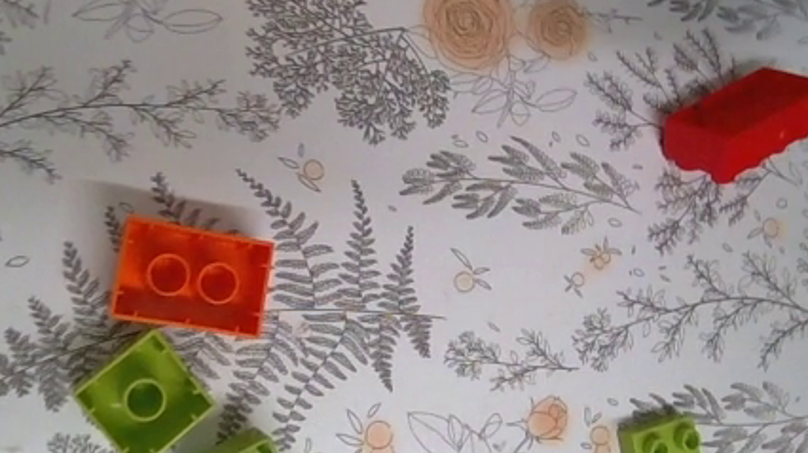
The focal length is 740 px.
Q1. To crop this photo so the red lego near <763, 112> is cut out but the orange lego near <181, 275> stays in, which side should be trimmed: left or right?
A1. Right

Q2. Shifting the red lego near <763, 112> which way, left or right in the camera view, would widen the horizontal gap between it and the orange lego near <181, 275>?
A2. Right

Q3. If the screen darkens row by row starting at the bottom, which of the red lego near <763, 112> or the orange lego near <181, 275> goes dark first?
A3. The orange lego

